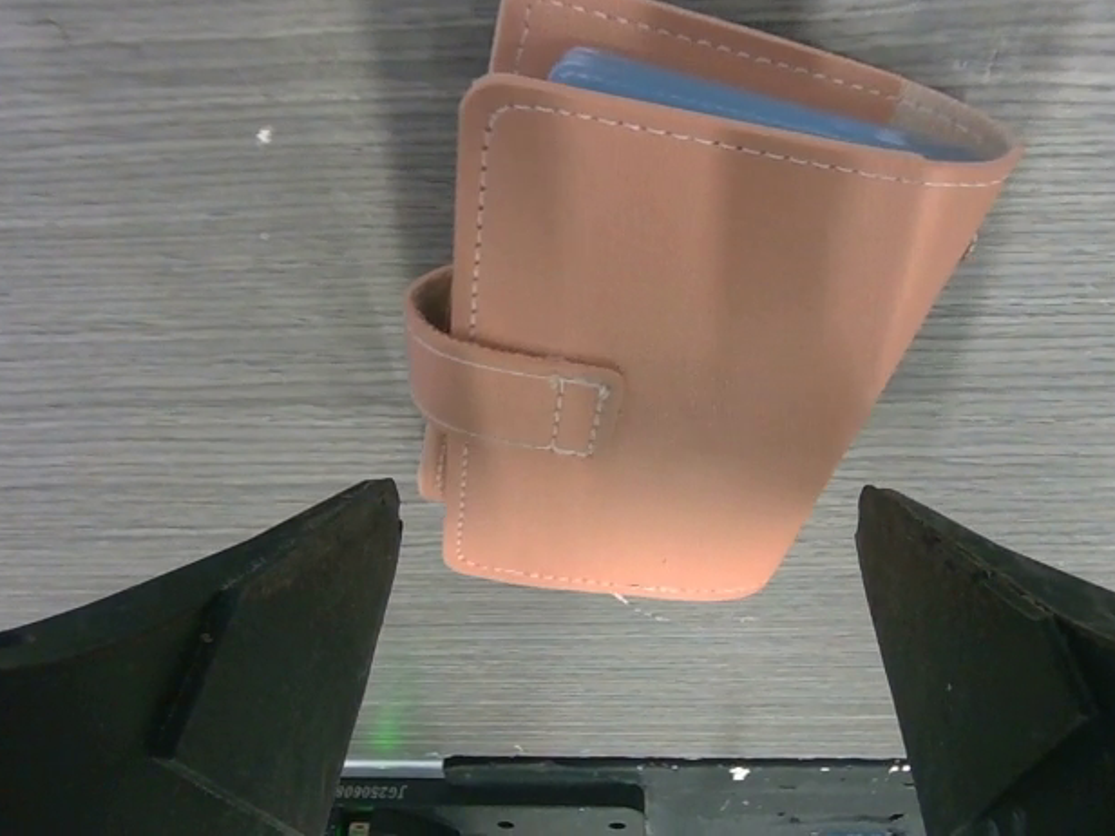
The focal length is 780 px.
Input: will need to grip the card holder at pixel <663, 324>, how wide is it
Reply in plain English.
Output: I'd put it at 0.067 meters.
